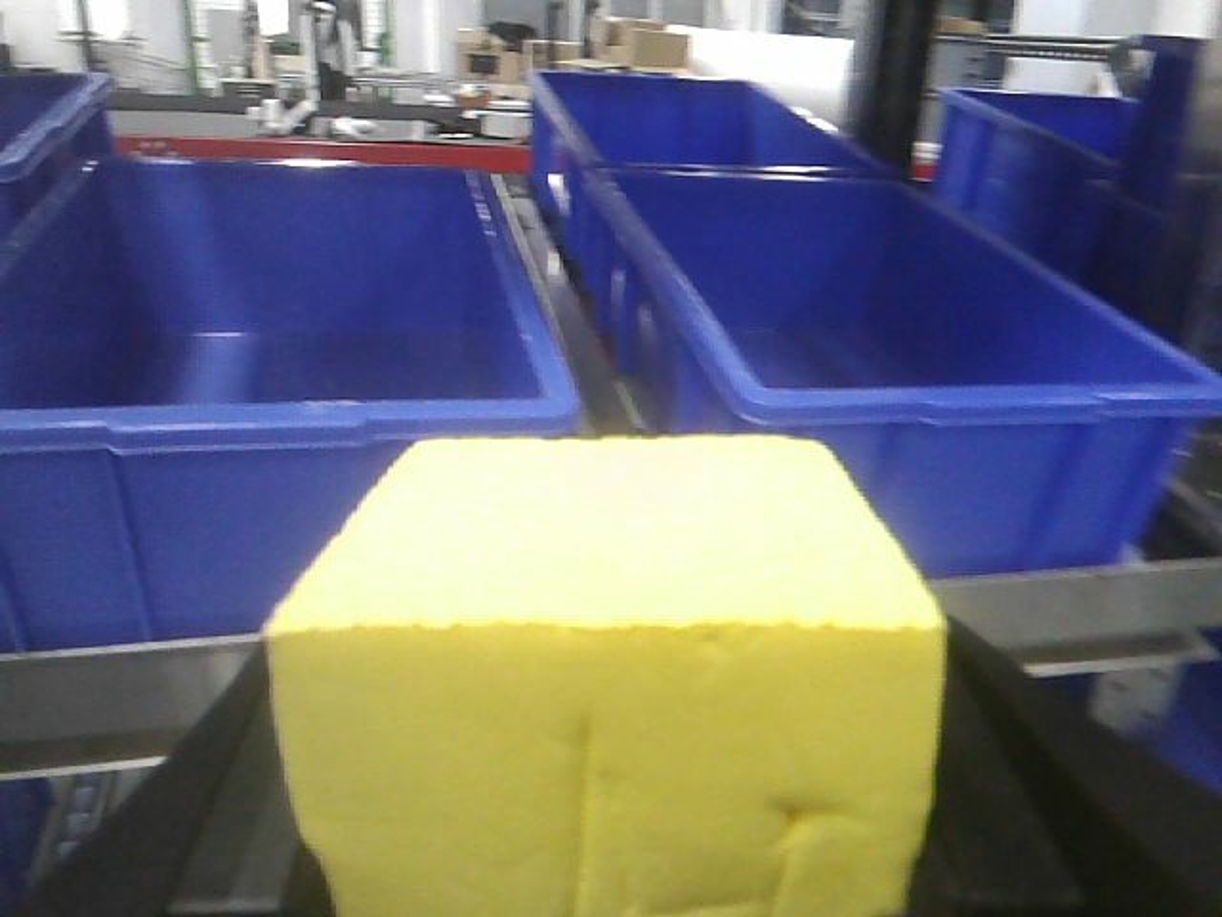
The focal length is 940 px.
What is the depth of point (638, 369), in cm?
78.8
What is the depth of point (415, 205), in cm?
93.1
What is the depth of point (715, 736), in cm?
7.8
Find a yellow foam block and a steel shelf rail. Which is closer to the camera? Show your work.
Yellow foam block: at (608, 669), depth ≈ 7.5 cm
Steel shelf rail: at (115, 698), depth ≈ 57.8 cm
Comparison: 7.5 < 57.8
Answer: yellow foam block
